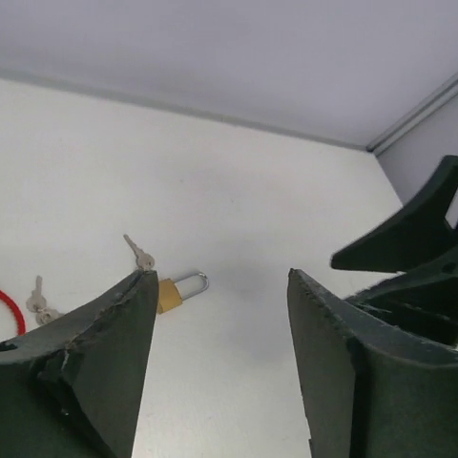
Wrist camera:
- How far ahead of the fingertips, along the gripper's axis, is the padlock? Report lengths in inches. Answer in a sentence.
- For the fingertips to be even with the padlock, the arm must advance 4.1 inches.
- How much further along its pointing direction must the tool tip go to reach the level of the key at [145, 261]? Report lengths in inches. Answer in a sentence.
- The fingertips would draw even with the key at [145, 261] after a forward move of 5.5 inches.
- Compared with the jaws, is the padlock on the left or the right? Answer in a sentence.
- The lateral correction needed for the padlock is to the left.
